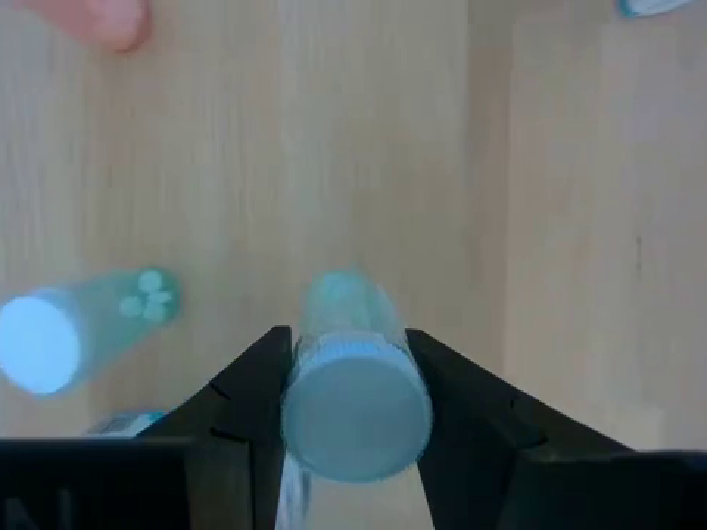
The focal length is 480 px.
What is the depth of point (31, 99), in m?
0.177
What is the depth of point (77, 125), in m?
0.175
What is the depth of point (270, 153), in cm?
16.4
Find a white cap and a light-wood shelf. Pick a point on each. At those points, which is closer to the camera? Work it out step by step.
White cap: at (351, 398), depth ≈ 7.8 cm
Light-wood shelf: at (273, 147), depth ≈ 16.3 cm
Depths: 7.8 < 16.3
Closer to the camera: white cap
